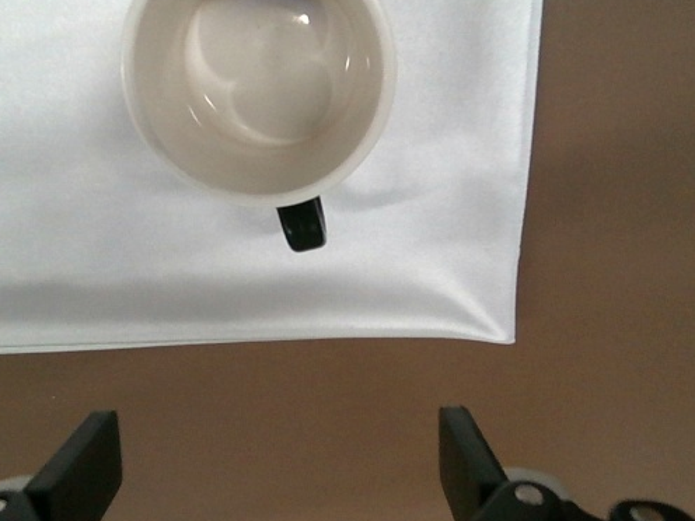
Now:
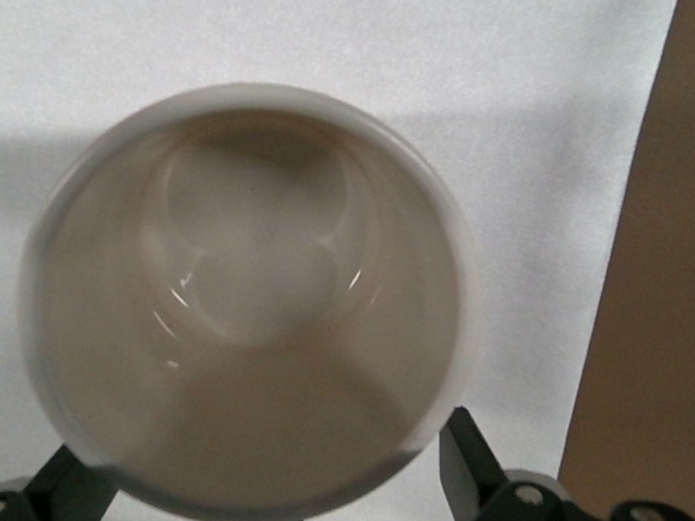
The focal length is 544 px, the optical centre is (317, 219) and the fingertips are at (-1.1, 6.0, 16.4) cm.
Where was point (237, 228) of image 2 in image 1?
[254, 59]
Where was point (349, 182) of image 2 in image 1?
[327, 8]
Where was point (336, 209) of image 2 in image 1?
[322, 31]
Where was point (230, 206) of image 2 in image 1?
[246, 43]
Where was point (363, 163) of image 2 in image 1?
out of view
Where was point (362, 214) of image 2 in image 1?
[341, 32]
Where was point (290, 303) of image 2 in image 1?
[302, 108]
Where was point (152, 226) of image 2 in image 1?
[194, 68]
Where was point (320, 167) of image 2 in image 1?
[304, 0]
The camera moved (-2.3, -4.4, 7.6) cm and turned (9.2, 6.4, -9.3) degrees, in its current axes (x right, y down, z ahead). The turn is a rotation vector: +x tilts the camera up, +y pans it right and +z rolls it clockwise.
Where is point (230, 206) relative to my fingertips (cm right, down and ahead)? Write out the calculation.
In image 1: (246, 43)
Lens distortion: small
Corrected for the turn = (246, 43) rotated by (-9.2, -6.4, 9.3) degrees = (209, 119)
Disparity in y = 119 - 206 = -87 px
Pixels from centre = 119 - 219 = -100 px
Depth = (focal length × move down - pixels from centre × move ahead) / disparity = (544 × (-4.4) - (-100) × 7.6) / (-87) = (-2393.6 - (-760)) / (-87) = -1633.6 / (-87) = 18.8 cm
Right of the camera = (x - centre x) × depth / focal length = (230 - 317) × 18.8 / 544 = -3.0 cm
Down from the camera = (y - centre y) × depth / focal length = (206 - 219) × 18.8 / 544 = -0.4 cm
Offset = (right, down, depth) - fingertips = (-3.0, -0.4, 18.8) - (-1.1, 6.0, 16.4) = (-1.9, -6.4, 2.4) cm
Between the fingers? no
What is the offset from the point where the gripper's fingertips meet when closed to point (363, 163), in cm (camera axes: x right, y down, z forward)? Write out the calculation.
In image 1: out of view, so can't triangulate
Depth ≈ 17.4 cm
Right of the camera = (x - centre x) × depth / focal length = (363 - 317) × 17.4 / 544 = 1.5 cm
Down from the camera = (y - centre y) × depth / focal length = (163 - 219) × 17.4 / 544 = -1.8 cm
Offset = (right, down, depth) - fingertips = (1.5, -1.8, 17.4) - (-1.1, 6.0, 16.4) = (2.6, -7.8, 1.0) cm
Between the fingers? no
